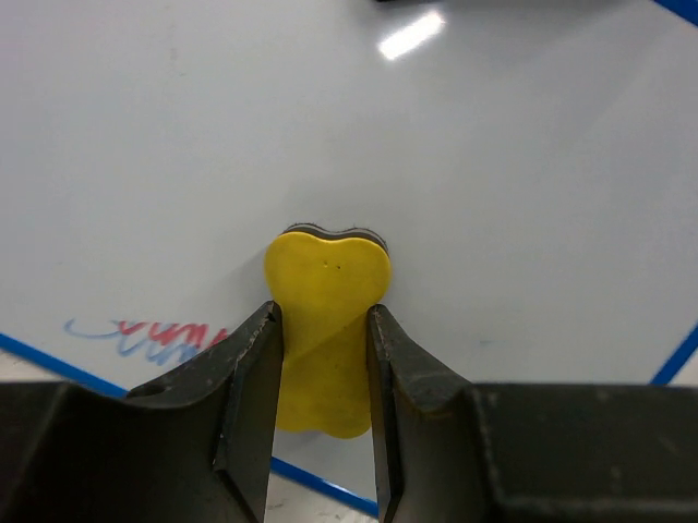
[request] Please tell me the depth of the surface at (x=120, y=194) as seen from the camera.
[reply] ~0.150m
[request] How far is the red-purple scribble at pixel (x=168, y=336) from the small yellow sponge at pixel (x=324, y=305)?
[reply] ~0.070m
[request] What's the camera depth reading for the red-purple scribble at pixel (x=168, y=336)?
[reply] ~0.165m
[request] I'd like to know the distance between the surface at (x=416, y=71) and the surface at (x=245, y=406).
[reply] ~0.112m
[request] If you measured from the camera, how much farther would the small yellow sponge at pixel (x=324, y=305) be than the surface at (x=245, y=406)?
[reply] ~0.052m
